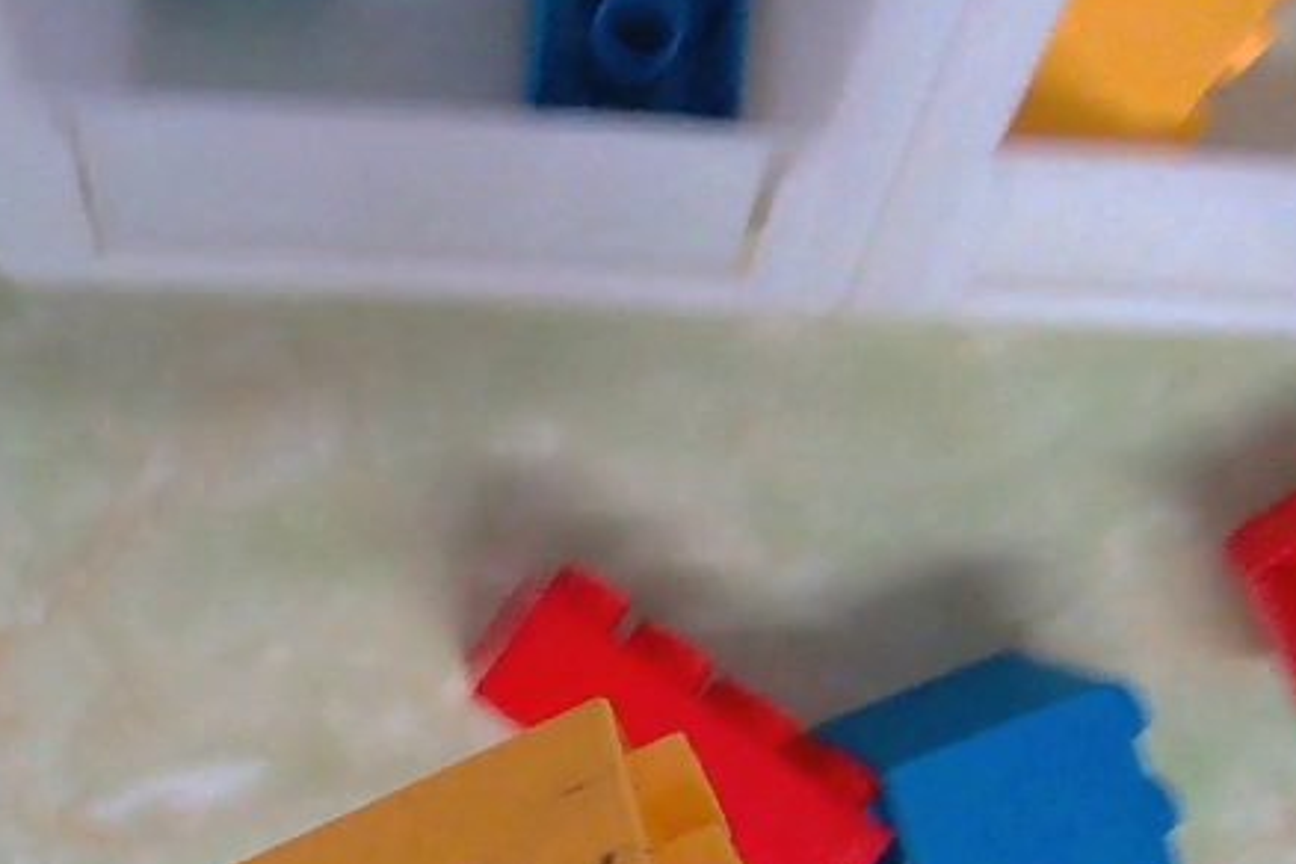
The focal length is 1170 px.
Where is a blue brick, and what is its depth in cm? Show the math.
Position in the image: (1025, 809)
Endpoints: (897, 837), (1138, 745)
Size in pixels = sqrt((1138 - 897)**2 + (837 - 745)**2) = 258 px
Real size ~ 3.9 cm
Depth = focal length * real size / size in pixels = 1170 * 3.9 / 258 = 17.7 cm
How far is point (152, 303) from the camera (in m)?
0.19
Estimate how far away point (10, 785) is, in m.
0.19
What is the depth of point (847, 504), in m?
0.20
